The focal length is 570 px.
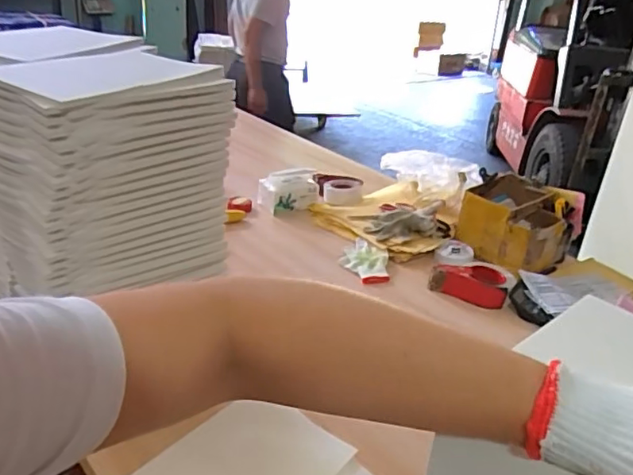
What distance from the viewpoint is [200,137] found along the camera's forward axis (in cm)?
79.6

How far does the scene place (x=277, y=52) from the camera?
266.8 centimetres

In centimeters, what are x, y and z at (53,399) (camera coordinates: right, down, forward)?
(-11.8, 7.3, 25.8)

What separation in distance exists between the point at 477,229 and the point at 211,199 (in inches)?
29.64

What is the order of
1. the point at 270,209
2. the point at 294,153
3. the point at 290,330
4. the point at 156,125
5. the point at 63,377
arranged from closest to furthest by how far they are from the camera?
the point at 63,377
the point at 290,330
the point at 156,125
the point at 270,209
the point at 294,153

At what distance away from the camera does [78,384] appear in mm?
267

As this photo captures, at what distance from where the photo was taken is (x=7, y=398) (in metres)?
0.243

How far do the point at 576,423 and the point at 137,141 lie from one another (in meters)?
0.611

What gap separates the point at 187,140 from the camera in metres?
0.783

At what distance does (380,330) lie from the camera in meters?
0.319

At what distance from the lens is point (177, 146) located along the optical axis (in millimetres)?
775

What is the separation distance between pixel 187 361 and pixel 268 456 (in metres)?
0.459

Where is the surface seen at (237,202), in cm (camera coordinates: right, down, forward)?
(-21.2, -9.2, 153.6)

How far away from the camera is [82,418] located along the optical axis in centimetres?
26.6

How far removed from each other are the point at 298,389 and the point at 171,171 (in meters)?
0.520

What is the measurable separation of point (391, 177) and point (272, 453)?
108.9 centimetres

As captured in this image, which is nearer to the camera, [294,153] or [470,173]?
[470,173]

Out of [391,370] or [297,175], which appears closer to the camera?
[391,370]

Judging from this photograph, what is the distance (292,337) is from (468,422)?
4.15 inches

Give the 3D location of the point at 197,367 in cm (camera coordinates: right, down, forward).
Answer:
(-6.7, 7.3, 32.3)

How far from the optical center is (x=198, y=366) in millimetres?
323

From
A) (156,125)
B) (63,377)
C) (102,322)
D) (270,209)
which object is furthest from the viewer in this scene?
(270,209)

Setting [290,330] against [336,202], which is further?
[336,202]
